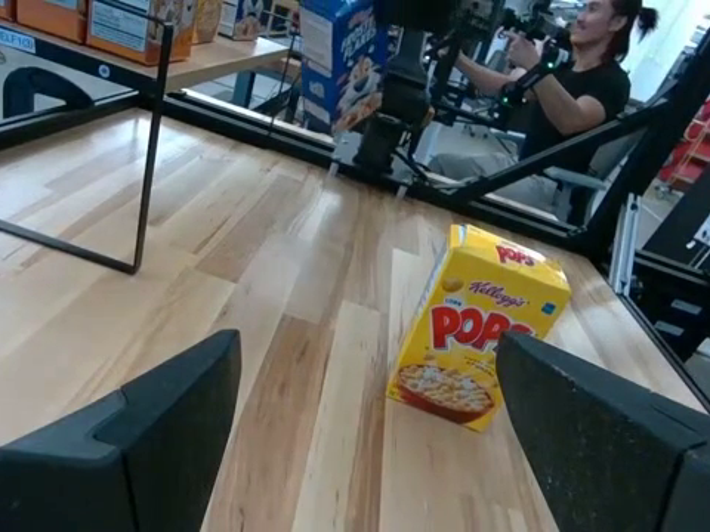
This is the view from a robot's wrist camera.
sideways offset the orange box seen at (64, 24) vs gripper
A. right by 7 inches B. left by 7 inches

B

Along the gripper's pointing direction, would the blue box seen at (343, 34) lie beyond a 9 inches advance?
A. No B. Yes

B

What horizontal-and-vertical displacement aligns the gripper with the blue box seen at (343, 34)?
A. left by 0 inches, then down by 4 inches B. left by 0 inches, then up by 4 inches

B

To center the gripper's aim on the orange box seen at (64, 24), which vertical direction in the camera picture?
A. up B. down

A

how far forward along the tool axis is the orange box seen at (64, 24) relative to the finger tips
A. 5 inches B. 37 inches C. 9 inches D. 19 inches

C

